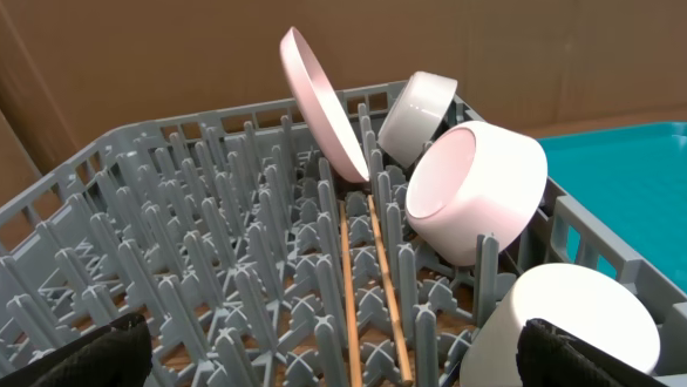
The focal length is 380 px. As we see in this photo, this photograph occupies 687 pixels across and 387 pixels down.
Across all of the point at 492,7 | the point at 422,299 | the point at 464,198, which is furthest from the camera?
the point at 492,7

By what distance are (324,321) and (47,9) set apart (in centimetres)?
63.2

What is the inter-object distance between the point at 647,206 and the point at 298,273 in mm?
353

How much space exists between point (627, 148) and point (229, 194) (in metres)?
0.50

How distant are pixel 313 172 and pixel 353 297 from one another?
23.4 centimetres

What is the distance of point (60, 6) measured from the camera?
535 mm

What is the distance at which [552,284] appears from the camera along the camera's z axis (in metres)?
0.18

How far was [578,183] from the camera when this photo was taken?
43.7 cm

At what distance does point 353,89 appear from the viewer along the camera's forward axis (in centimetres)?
56.0

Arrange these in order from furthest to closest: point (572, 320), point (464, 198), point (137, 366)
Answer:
point (464, 198) → point (572, 320) → point (137, 366)

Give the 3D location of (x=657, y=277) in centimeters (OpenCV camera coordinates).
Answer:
(15.2, 4.1, 18.5)

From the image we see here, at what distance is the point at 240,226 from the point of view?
0.42m

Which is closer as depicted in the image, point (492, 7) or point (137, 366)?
point (137, 366)

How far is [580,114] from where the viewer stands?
0.60 m

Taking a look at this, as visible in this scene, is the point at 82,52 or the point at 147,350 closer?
the point at 147,350

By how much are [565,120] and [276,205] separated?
19.14 inches

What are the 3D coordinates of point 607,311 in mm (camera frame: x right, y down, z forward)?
(115, 52, 166)

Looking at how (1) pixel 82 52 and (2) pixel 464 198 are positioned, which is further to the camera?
(1) pixel 82 52

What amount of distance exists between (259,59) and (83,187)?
0.962 feet

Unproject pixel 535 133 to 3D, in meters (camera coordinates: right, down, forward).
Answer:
(0.289, -0.091, 0.581)

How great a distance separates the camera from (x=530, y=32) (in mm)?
541

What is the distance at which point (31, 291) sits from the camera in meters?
0.33

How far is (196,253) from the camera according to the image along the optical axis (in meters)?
0.29
